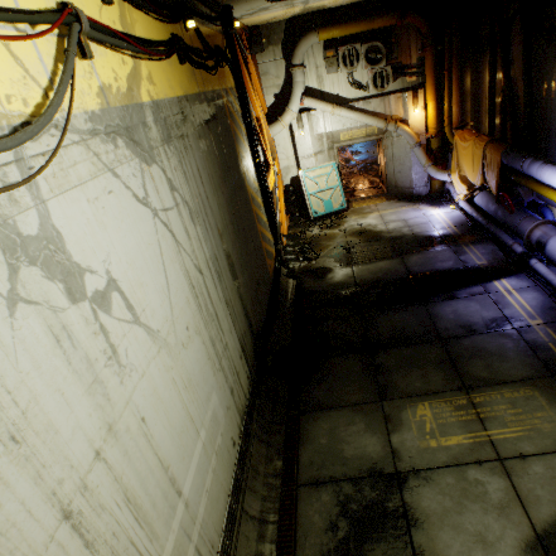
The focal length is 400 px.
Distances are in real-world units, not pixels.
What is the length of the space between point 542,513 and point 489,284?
5.95 meters

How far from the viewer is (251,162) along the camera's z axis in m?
10.7

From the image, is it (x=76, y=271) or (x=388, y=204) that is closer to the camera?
(x=76, y=271)

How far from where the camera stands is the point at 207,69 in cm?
770

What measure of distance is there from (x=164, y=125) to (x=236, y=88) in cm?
584

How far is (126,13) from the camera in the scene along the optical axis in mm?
4762

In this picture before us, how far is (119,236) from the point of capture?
3704 mm

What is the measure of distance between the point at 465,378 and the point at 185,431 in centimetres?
517

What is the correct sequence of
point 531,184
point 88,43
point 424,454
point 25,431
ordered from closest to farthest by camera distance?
point 25,431
point 88,43
point 424,454
point 531,184

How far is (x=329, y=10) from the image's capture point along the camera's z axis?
14.7 metres

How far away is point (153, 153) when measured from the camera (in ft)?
15.6

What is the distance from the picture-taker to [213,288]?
592 centimetres

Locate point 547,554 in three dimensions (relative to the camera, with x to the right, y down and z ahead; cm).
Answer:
(313, 321, 426)

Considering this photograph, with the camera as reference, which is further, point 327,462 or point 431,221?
point 431,221

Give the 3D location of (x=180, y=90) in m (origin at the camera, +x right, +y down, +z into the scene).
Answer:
(-1.36, -2.70, 6.12)

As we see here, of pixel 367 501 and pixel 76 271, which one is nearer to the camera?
pixel 76 271

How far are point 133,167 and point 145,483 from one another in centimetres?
293

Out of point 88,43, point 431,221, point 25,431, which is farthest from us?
point 431,221

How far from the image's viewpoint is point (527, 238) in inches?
402

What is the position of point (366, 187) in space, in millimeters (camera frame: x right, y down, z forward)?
(4312, -4308, 19194)

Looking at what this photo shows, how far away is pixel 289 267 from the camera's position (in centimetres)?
1269

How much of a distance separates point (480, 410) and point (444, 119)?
13202 millimetres

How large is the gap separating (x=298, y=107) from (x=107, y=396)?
47.9 ft
